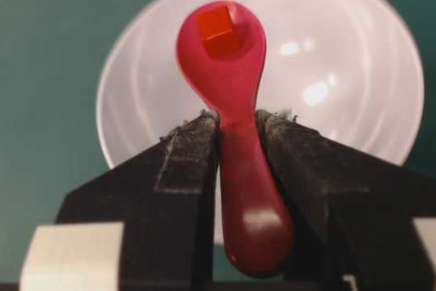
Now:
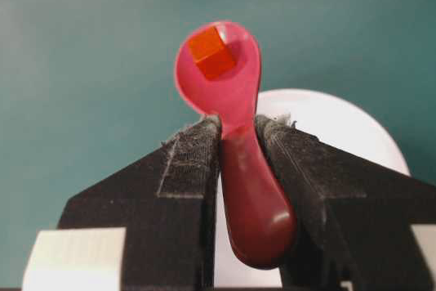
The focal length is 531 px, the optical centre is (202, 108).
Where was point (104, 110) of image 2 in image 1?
[59, 4]
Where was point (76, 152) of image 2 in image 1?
[19, 46]
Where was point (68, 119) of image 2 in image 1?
[15, 11]
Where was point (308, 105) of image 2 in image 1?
out of view
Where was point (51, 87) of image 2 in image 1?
out of view
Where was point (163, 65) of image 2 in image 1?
out of view
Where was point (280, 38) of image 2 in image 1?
out of view
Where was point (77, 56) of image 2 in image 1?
out of view
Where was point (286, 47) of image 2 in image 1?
out of view
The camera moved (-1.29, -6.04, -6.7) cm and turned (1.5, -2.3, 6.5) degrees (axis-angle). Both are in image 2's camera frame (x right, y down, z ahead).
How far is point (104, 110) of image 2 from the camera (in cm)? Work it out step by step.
In image 1: (59, 4)
Lens distortion: small
Corrected for the turn = (59, 4) rotated by (-1.5, 2.3, -6.5) degrees = (72, 35)
Disparity in y = 35 - 110 = -75 px
Pixels from centre = 35 - 108 = -73 px
Depth = (focal length × move down - pixels from centre × move ahead) / disparity = (531 × (-6.04) - (-73) × (-6.7)) / (-75) = (-3207.24 - 489.1) / (-75) = -3696.34 / (-75) = 49.3 cm
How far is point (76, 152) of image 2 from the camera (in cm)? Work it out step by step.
In image 1: (19, 46)
Lens distortion: small
Corrected for the turn = (19, 46) rotated by (-1.5, 2.3, -6.5) degrees = (38, 80)
Disparity in y = 80 - 152 = -72 px
Pixels from centre = 80 - 108 = -28 px
Depth = (focal length × move down - pixels from centre × move ahead) / disparity = (531 × (-6.04) - (-28) × (-6.7)) / (-72) = (-3207.24 - 187.6) / (-72) = -3394.84 / (-72) = 47.2 cm
